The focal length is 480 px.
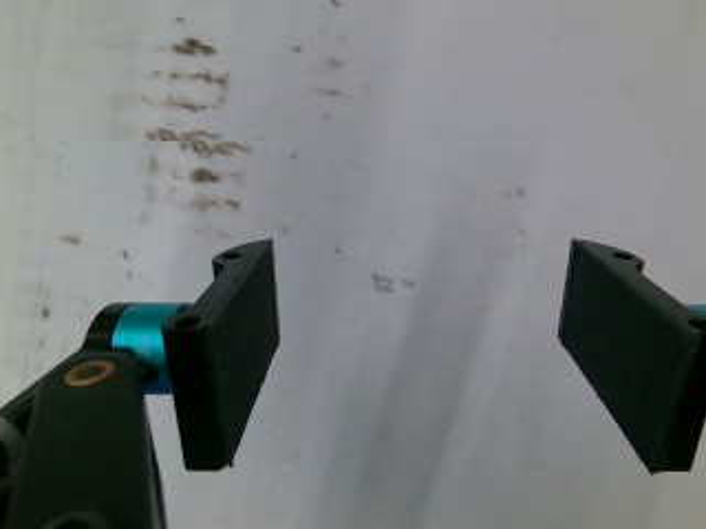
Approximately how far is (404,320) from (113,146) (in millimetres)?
133

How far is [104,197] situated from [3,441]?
0.478ft

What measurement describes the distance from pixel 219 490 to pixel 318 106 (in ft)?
0.511

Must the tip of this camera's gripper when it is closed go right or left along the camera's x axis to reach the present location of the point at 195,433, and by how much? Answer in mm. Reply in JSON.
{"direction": "left", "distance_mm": 42}

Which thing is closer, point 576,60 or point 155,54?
point 576,60

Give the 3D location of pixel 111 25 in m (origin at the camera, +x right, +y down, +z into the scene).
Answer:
(-0.094, -0.093, 0.189)

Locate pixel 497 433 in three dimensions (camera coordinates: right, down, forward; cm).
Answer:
(5.4, 6.3, 17.7)

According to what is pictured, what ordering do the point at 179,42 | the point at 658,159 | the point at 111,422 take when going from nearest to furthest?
the point at 111,422
the point at 658,159
the point at 179,42

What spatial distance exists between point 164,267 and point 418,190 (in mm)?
103

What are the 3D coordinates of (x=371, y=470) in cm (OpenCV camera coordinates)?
(0.7, 8.0, 18.4)

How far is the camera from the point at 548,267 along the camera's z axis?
0.562 feet

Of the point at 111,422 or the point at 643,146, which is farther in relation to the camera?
the point at 643,146

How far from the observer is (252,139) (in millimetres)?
184

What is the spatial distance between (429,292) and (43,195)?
0.521ft

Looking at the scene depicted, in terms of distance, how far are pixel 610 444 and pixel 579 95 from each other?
0.128m

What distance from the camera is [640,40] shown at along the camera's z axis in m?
0.163

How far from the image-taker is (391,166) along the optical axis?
17.7cm

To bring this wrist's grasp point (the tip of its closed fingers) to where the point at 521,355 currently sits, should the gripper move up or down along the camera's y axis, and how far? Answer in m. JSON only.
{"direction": "down", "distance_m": 0.028}

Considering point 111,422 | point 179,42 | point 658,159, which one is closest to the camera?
point 111,422

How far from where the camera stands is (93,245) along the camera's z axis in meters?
0.195

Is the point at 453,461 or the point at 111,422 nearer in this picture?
the point at 111,422

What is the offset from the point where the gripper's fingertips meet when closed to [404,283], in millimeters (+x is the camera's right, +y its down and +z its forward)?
(3, 1, 67)

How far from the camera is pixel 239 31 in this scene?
0.183 m

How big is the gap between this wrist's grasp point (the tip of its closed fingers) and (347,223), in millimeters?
74

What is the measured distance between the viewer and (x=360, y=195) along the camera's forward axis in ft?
0.588

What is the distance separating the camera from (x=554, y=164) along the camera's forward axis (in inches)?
6.66

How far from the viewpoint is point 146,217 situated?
0.191 meters
